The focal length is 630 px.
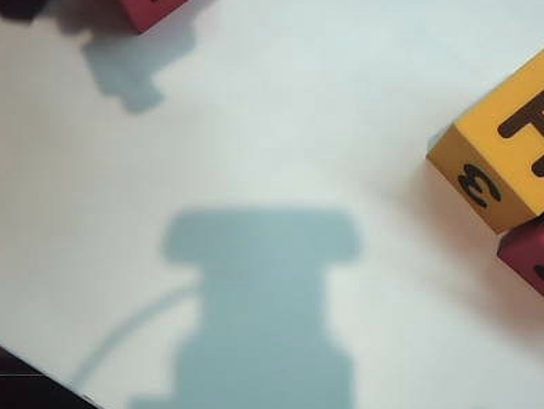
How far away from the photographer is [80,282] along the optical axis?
0.961 ft

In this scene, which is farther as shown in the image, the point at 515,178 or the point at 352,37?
the point at 352,37

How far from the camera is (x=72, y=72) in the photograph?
0.31m

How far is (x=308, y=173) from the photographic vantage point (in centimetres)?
30.0

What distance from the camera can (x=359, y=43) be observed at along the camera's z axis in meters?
0.31

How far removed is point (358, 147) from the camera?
302mm

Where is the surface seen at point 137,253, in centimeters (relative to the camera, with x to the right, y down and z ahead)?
(-6.3, 2.3, 29.5)

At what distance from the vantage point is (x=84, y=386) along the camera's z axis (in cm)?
28.3

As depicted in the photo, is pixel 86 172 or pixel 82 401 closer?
pixel 86 172

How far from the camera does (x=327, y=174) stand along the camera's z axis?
30.0cm

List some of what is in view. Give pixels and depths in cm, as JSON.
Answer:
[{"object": "yellow block", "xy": [533, 138], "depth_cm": 24.9}]

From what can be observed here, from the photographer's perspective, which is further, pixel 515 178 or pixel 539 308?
pixel 539 308

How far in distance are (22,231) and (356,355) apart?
0.17 m

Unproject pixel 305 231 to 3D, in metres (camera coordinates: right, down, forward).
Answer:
(0.016, 0.013, 0.295)

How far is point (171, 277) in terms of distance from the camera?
0.29 meters

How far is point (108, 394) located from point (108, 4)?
0.19 m

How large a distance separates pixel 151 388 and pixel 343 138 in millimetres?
147

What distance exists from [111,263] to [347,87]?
14.0 centimetres
